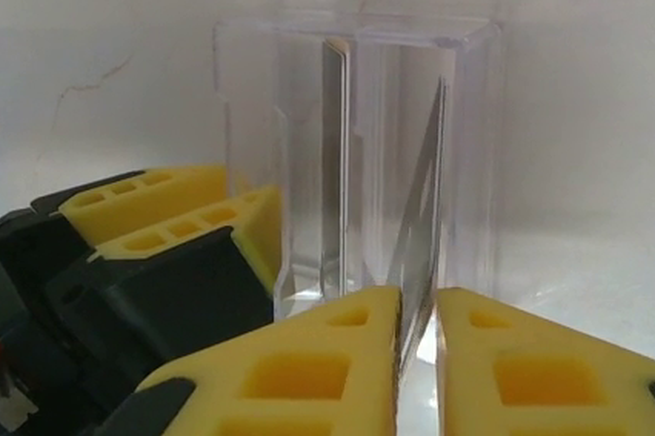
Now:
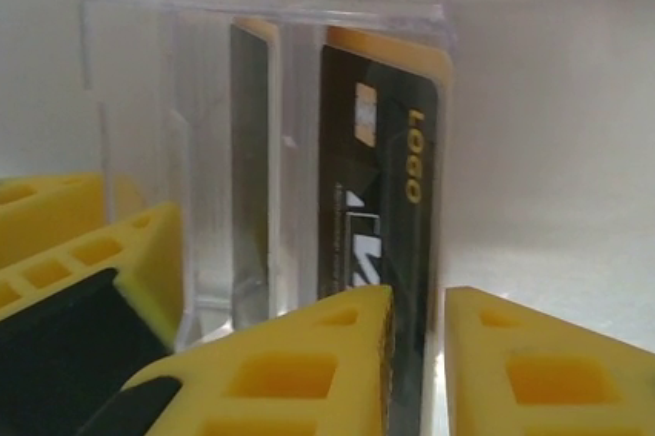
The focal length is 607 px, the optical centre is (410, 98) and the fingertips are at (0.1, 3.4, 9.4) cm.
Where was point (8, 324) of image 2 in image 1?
[158, 258]
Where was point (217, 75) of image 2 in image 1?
[312, 83]
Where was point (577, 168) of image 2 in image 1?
[607, 156]
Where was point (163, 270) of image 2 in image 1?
[267, 229]
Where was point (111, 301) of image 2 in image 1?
[228, 248]
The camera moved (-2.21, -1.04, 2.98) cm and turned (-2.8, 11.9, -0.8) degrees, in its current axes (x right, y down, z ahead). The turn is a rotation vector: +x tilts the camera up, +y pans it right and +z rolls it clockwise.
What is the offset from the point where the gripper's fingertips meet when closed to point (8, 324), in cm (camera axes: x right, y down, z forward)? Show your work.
In image 1: (158, 258)
Lens distortion: small
Corrected for the turn = (158, 258) rotated by (2.8, -11.9, 0.8) degrees = (-4, 239)
Shift in y = 239 - 324 = -85 px
Pixels from centre = 239 - 98 = 141 px
Depth = (focal length * move down - pixels from centre * move ahead) / shift = (607 * (-1.04) - 141 * 2.98) / (-85) = (-631.28 - 420.18) / (-85) = -1051.46 / (-85) = 12.4 cm
Right of the camera = (x - centre x) * depth / focal length = (8 - 410) * 12.4 / 607 = -8.2 cm
Down from the camera = (y - centre y) * depth / focal length = (324 - 98) * 12.4 / 607 = 4.6 cm
From the fingertips = (right, down, depth) - fingertips = (-8.2, 4.6, 12.4) - (0.1, 3.4, 9.4) = (-8.3, 1.2, 3.0) cm
Is that point where the fingertips would close? no
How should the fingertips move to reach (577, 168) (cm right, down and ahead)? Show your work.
In image 1: (607, 156)
Lens distortion: small
Corrected for the turn = (607, 156) rotated by (2.8, -11.9, 0.8) degrees = (474, 126)
Shift in x = 474 - 577 = -103 px
Pixels from centre = 474 - 410 = 64 px
Depth = (focal length * move right - pixels from centre * move ahead) / shift = (607 * (-2.21) - 64 * 2.98) / (-103) = (-1341.47 - 190.72) / (-103) = -1532.19 / (-103) = 14.9 cm
Right of the camera = (x - centre x) * depth / focal length = (577 - 410) * 14.9 / 607 = 4.1 cm
Down from the camera = (y - centre y) * depth / focal length = (168 - 98) * 14.9 / 607 = 1.7 cm
From the fingertips = (right, down, depth) - fingertips = (4.1, 1.7, 14.9) - (0.1, 3.4, 9.4) = (4.0, -1.7, 5.5) cm
Is that point where the fingertips would close? no
